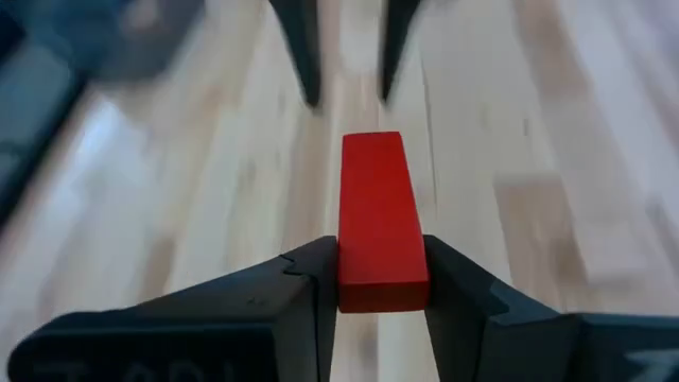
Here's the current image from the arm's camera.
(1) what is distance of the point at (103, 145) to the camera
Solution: roughly 401 millimetres
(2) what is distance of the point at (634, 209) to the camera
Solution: roughly 228 millimetres
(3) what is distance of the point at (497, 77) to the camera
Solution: roughly 313 millimetres
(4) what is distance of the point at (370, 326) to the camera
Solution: roughly 232 millimetres
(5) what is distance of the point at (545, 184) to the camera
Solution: roughly 252 millimetres
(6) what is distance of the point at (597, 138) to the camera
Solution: roughly 260 millimetres
